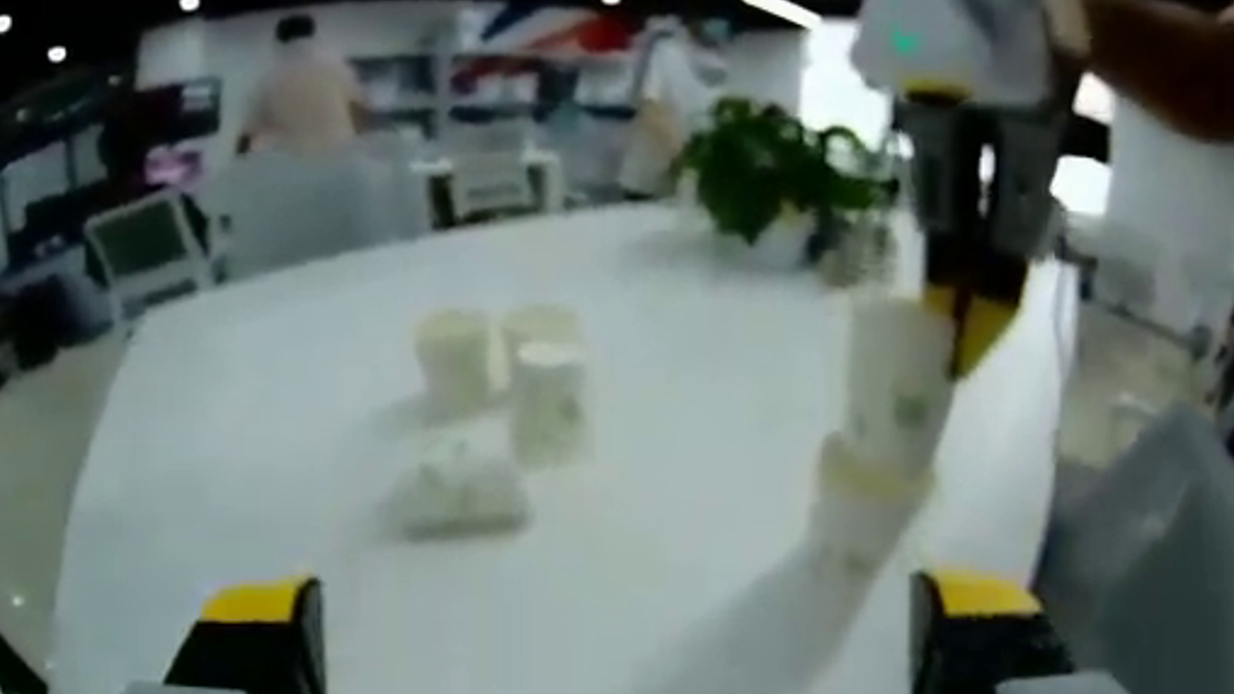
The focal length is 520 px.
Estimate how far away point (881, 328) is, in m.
0.21
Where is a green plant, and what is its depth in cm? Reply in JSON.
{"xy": [762, 166], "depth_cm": 72.9}
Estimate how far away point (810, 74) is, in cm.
493.7
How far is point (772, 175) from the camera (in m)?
0.76
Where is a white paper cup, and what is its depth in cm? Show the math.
Position in the image: (449, 336)
Endpoints: (421, 366), (489, 363)
Apparent size = sqrt((489 - 421)**2 + (366 - 363)**2) = 68 px
Actual size ~ 5.8 cm
Depth = focal length * actual size / apparent size = 520 * 5.8 / 68 = 44.4 cm
